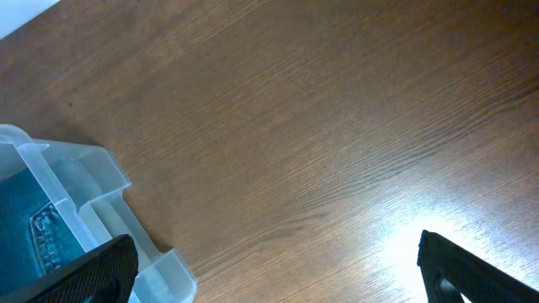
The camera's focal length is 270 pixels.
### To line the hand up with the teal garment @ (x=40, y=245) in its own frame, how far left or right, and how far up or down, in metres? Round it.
Left: 0.23 metres, down: 0.13 metres.

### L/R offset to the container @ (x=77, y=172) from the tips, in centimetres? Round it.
Left: 21 centimetres.

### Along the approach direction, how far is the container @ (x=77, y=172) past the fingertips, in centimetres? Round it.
Roughly 19 centimetres.

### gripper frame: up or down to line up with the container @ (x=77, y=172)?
Down.

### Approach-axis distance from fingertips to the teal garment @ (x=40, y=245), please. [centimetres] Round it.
Roughly 14 centimetres.

